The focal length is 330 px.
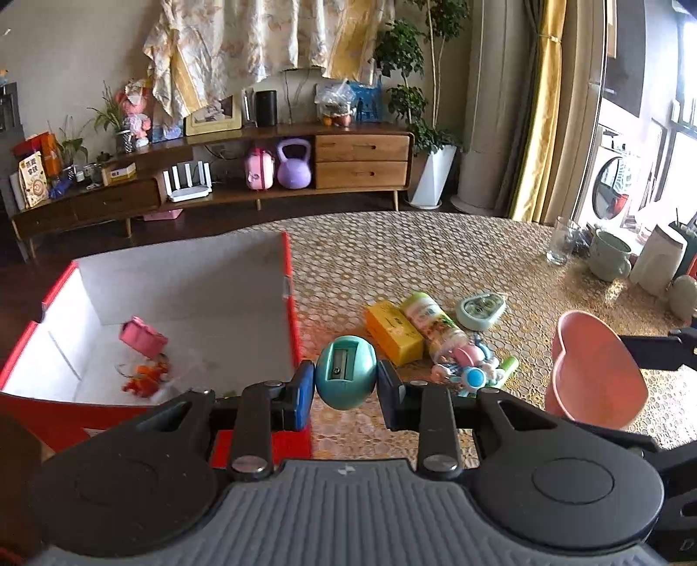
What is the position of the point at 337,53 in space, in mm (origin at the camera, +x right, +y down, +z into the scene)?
(-41, -1272, 1422)

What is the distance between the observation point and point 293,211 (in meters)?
1.802

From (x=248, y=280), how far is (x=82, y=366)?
24.5 cm

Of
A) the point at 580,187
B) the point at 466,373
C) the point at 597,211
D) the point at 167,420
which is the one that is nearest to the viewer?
the point at 167,420

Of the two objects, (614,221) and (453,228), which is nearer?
(453,228)

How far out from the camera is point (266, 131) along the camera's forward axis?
153.4cm

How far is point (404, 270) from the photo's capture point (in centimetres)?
48.6

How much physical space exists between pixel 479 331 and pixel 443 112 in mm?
1741

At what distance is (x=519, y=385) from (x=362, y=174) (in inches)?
60.00

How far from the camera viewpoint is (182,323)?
1.221 ft

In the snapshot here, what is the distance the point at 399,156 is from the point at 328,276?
1386 mm

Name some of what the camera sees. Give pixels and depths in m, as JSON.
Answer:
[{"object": "stiff teal egg-shaped plastic sharpener", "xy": [346, 378], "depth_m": 0.137}, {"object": "red cardboard box", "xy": [292, 331], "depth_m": 0.223}]

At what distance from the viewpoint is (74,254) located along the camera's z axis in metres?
1.435

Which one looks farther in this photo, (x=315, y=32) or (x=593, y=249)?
(x=315, y=32)

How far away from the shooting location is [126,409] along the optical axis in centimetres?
16.1

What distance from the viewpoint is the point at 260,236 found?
342 mm

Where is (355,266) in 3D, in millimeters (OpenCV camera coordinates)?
(15, -36, 491)

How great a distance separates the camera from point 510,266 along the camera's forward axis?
0.506 metres
